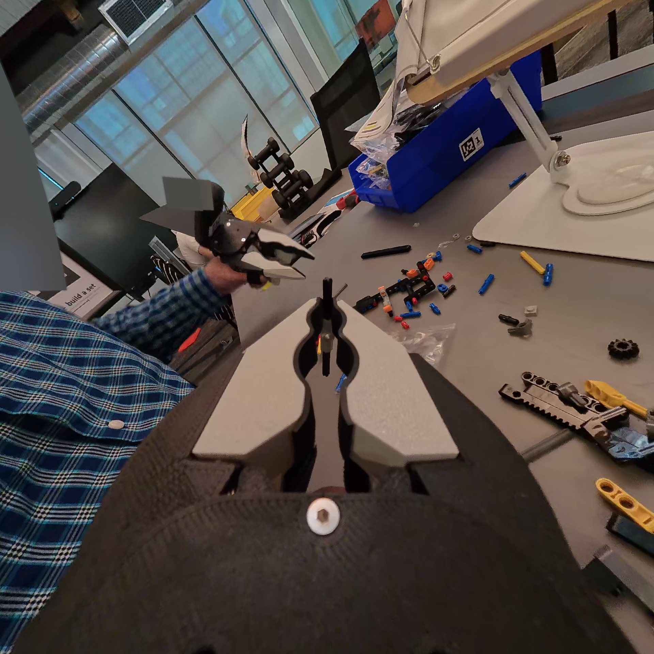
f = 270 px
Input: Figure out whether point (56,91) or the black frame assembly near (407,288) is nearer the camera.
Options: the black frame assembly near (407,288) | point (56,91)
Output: the black frame assembly near (407,288)
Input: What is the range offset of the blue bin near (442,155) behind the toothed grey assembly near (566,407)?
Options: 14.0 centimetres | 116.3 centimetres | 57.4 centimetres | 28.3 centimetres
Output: 28.3 centimetres
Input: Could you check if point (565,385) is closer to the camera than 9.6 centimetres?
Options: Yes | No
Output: No
